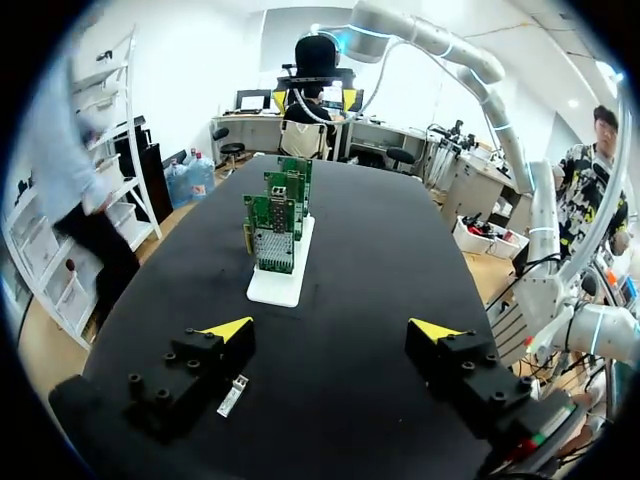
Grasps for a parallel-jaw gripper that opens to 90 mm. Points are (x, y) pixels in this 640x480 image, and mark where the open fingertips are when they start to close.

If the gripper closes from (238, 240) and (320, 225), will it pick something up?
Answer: No

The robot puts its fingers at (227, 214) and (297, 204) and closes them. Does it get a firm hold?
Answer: Yes

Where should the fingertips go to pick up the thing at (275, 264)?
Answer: [[233, 208], [305, 213]]

